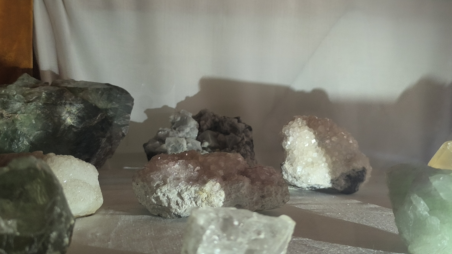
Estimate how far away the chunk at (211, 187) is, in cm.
36.1
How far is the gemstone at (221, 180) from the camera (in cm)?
36.1
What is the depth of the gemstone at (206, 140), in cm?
50.9
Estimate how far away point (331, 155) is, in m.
0.405
